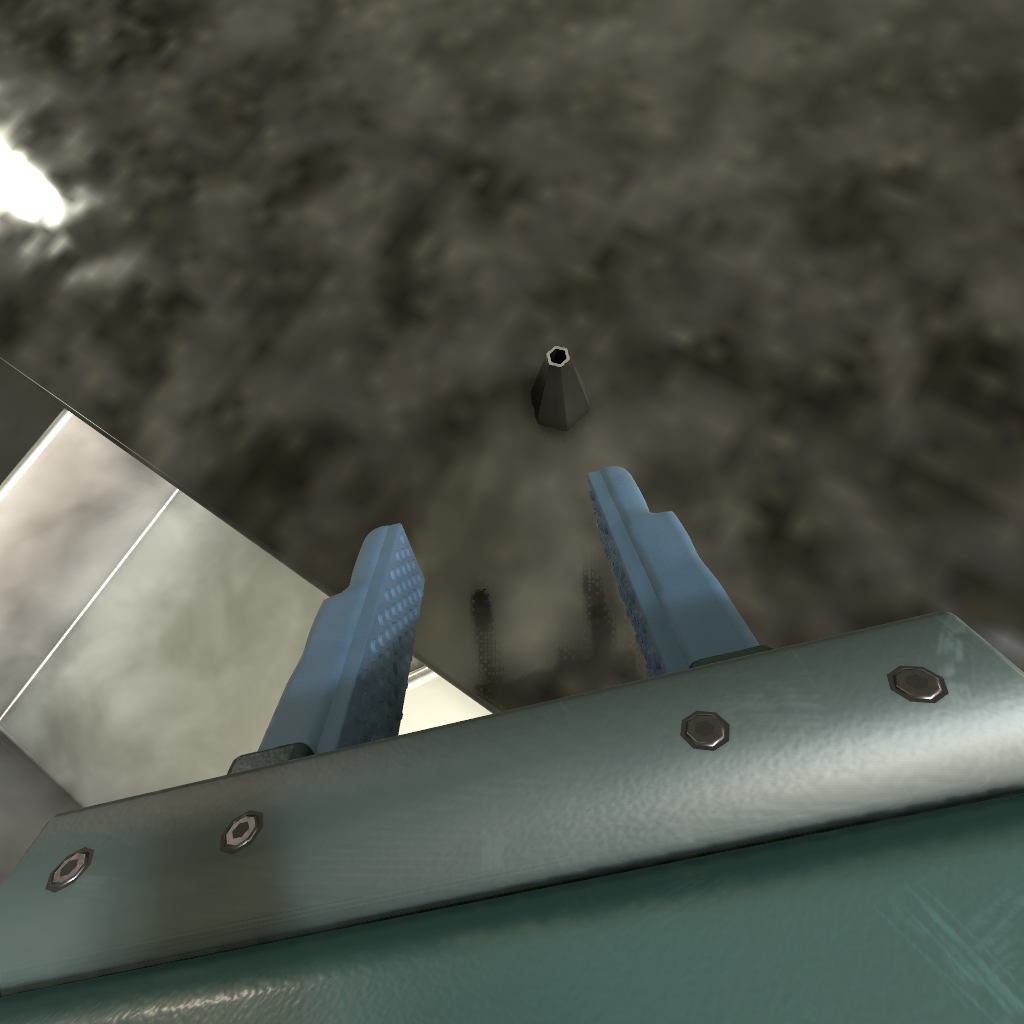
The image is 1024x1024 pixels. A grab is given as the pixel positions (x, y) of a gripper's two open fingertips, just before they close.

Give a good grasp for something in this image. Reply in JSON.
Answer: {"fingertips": [[505, 405], [610, 398]]}

